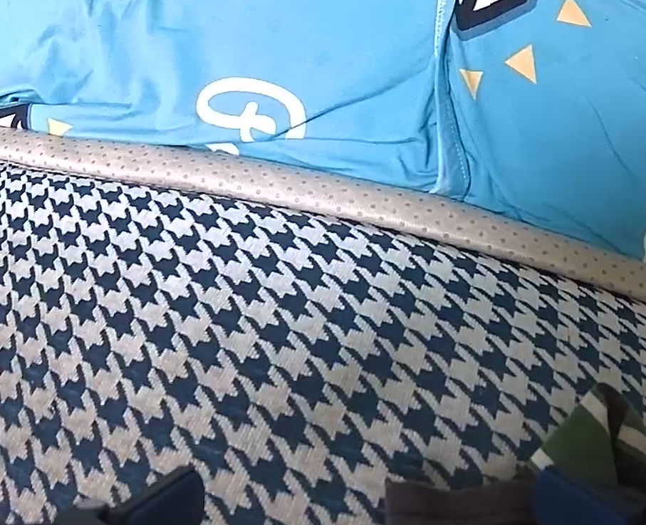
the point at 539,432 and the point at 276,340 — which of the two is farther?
the point at 276,340

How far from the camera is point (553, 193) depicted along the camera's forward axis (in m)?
0.308

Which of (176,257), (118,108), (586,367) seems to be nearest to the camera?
(586,367)

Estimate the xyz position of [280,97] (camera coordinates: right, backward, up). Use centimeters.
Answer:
(-2.9, -33.9, 11.0)

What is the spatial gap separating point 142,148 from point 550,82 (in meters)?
0.276

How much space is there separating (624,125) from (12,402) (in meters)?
0.369

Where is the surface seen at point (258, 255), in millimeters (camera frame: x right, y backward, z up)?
(-36, -293, 4)

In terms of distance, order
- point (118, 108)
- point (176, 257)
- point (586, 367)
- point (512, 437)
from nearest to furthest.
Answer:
1. point (512, 437)
2. point (586, 367)
3. point (176, 257)
4. point (118, 108)

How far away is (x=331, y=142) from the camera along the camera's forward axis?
13.45 inches

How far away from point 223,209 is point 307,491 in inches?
7.44

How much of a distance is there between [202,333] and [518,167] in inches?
8.22

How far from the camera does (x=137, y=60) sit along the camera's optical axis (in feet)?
1.166

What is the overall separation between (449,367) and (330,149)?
0.171 metres

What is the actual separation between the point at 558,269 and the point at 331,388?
16.2 cm

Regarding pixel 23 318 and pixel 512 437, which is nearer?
pixel 512 437

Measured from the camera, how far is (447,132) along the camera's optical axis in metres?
0.310

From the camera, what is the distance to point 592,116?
288 mm

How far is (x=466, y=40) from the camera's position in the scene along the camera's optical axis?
0.295 meters

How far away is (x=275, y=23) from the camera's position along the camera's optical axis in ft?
1.067

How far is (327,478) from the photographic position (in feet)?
0.637

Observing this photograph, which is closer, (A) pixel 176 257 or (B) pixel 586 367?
(B) pixel 586 367

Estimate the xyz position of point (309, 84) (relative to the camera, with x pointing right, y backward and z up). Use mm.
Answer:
(-10, -332, 116)

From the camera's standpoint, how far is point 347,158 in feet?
1.121
